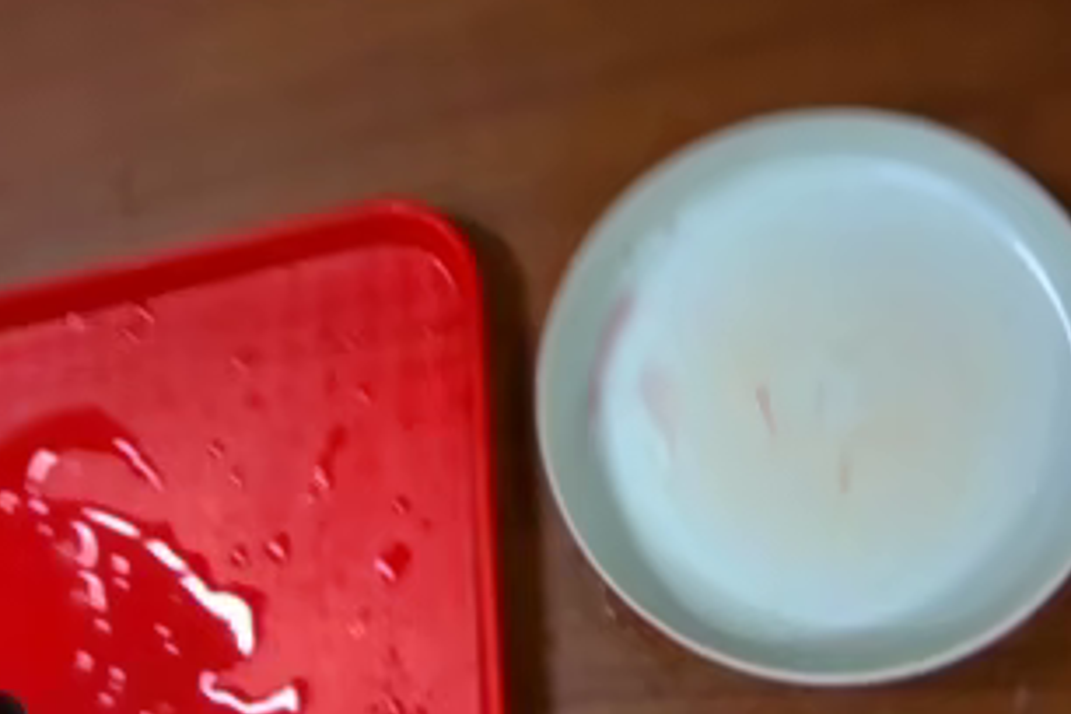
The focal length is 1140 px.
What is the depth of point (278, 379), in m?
0.454
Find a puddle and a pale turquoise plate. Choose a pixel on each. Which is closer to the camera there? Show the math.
Puddle: pixel (138, 568), depth ≈ 44.9 cm
Pale turquoise plate: pixel (834, 393), depth ≈ 37.8 cm
Comparison: 37.8 < 44.9
Answer: pale turquoise plate
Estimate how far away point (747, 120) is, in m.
0.426
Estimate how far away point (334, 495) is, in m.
0.430
